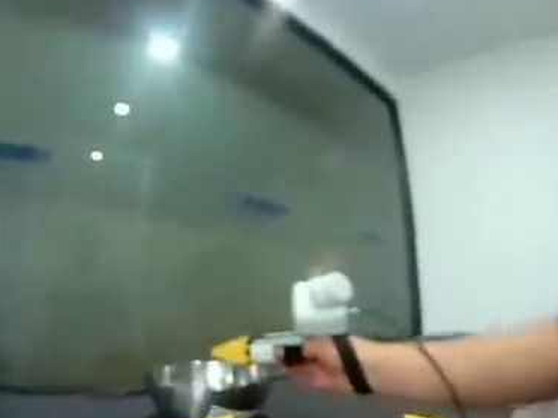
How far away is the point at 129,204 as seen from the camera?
793mm

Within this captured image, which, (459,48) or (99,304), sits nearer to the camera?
(99,304)

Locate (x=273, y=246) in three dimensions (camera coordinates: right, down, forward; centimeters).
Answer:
(-1.8, 12.6, 107.4)

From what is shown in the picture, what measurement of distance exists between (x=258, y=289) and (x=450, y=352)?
2.458 ft

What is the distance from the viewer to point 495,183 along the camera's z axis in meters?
1.396

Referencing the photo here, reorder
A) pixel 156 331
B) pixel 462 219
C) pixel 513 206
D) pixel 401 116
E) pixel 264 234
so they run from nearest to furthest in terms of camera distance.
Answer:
pixel 156 331 < pixel 264 234 < pixel 513 206 < pixel 462 219 < pixel 401 116

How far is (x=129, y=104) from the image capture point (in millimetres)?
854

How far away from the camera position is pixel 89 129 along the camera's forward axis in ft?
2.445

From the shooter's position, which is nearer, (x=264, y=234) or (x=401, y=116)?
(x=264, y=234)

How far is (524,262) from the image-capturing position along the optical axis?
120.0 cm

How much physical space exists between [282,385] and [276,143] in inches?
33.60

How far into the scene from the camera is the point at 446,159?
1649 mm

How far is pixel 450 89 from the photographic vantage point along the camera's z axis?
169.0 centimetres

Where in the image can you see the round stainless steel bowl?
(212, 384)

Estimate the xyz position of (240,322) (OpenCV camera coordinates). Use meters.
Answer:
(-0.121, 0.339, 0.914)

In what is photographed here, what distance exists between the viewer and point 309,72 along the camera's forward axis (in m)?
1.474

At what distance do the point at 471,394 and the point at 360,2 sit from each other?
6.081ft

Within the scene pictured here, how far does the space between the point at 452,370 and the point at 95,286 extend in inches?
29.94
